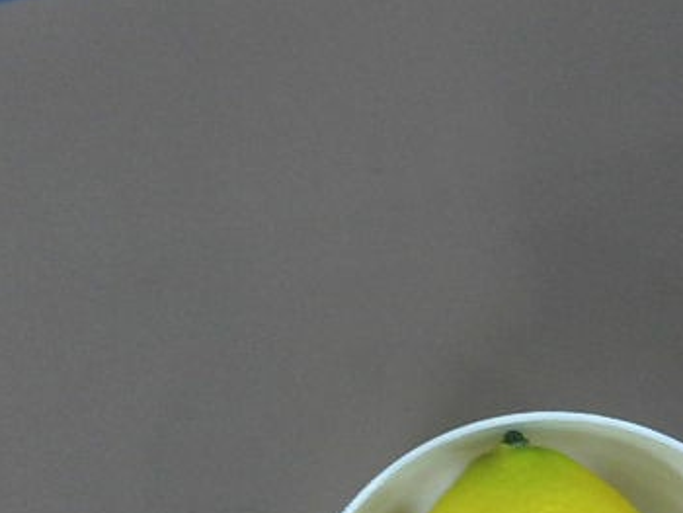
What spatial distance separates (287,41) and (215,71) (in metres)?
0.021

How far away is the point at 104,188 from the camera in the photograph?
255 millimetres

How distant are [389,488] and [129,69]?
137mm

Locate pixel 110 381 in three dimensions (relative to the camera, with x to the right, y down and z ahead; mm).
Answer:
(-63, 34, 251)

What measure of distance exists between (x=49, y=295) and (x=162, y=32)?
0.079 metres

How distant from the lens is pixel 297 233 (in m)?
0.249

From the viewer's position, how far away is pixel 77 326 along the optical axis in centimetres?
25.3

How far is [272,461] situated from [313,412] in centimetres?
1.7

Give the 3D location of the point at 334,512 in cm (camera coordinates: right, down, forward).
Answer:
(-0.2, 6.9, 24.2)

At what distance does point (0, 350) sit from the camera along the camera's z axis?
0.255 metres

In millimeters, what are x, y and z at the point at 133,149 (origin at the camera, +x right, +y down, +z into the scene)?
(-57, -29, 256)

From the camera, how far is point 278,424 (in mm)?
245

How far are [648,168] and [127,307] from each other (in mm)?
146

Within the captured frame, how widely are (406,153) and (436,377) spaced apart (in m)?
0.062

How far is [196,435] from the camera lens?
0.811 ft

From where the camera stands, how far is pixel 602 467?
209 mm

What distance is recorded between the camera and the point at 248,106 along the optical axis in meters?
0.253

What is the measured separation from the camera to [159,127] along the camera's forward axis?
10.05 inches
